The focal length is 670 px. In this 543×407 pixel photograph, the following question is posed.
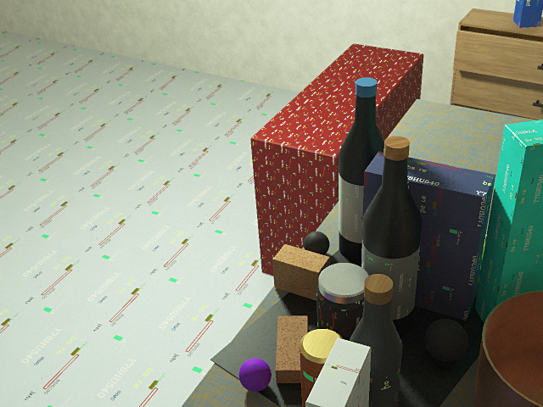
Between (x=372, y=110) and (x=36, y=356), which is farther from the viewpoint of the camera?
(x=36, y=356)

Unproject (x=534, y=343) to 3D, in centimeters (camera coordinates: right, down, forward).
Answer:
(35.5, 18.9, 89.5)

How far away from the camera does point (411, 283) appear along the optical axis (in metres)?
0.89

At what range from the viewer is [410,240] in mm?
845

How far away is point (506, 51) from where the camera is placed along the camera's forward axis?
221.4cm

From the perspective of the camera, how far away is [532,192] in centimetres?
80.3

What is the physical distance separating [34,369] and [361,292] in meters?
1.61

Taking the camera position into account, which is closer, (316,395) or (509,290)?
(316,395)

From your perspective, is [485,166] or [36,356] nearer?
[485,166]

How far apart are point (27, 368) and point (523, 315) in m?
1.72

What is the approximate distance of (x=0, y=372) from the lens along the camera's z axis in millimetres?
2124

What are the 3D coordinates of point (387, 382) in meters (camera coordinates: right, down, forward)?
(0.131, 0.202, 0.751)

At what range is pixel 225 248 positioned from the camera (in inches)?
101.15

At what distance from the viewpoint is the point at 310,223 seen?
219.0 cm

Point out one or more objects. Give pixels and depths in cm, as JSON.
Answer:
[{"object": "box", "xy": [299, 270], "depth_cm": 99.8}, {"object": "bottle", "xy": [354, 166], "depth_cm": 98.3}]

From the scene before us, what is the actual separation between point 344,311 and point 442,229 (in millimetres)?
180

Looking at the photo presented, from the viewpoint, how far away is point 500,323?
851mm

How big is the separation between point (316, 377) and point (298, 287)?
264 mm
